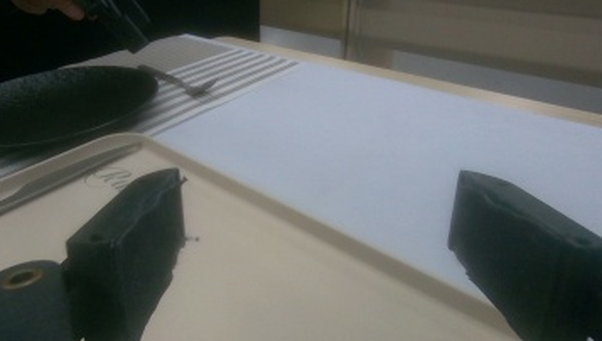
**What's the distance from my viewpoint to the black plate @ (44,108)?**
about 40.4 cm

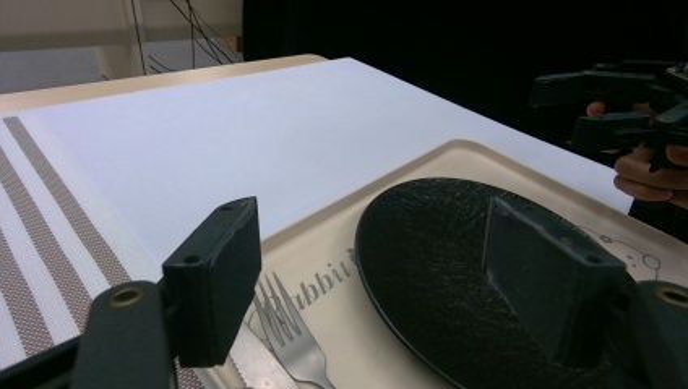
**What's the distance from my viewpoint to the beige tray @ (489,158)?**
about 42.3 cm

